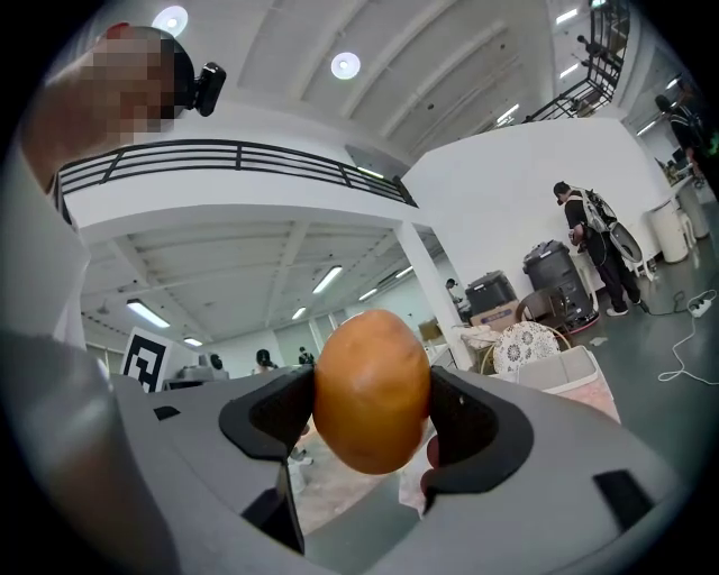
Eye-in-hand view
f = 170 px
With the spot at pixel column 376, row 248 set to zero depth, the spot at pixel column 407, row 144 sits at 1.24 metres.
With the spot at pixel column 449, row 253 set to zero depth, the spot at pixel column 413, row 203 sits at 0.47 metres.
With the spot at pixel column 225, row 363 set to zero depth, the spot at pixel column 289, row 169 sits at -2.42 metres.
